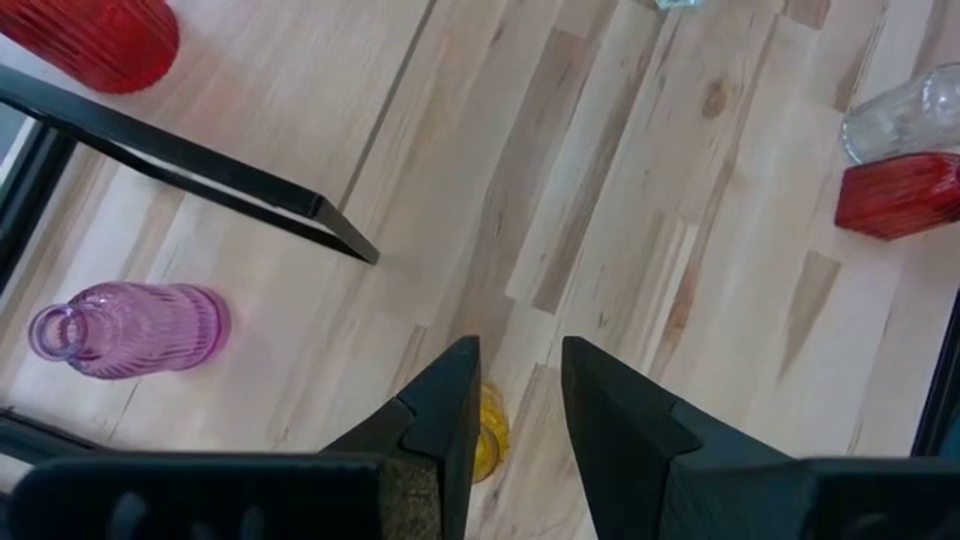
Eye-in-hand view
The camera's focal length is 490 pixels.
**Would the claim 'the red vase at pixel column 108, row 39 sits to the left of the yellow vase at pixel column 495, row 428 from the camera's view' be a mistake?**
no

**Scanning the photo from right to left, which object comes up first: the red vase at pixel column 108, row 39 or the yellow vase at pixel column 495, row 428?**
the yellow vase

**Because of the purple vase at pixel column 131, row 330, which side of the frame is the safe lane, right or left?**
right

